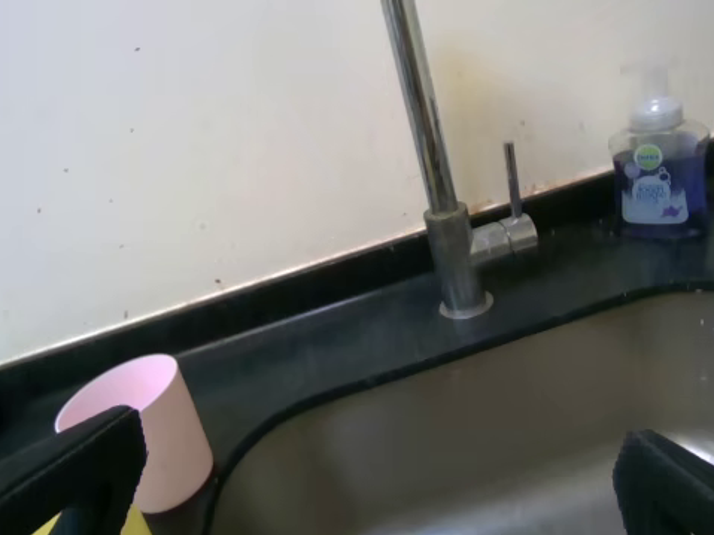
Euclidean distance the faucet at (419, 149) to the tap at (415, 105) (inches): 1.3
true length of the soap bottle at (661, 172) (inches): 5.7
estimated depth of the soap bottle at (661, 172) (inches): 16.1
